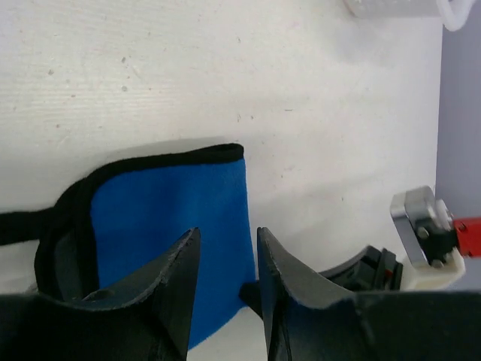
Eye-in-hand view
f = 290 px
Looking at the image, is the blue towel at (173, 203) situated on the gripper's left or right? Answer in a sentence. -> The side of the gripper that the blue towel at (173, 203) is on is the left.
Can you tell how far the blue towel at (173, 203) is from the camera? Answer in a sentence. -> As far as I can tell, the blue towel at (173, 203) is 21 cm from the camera.
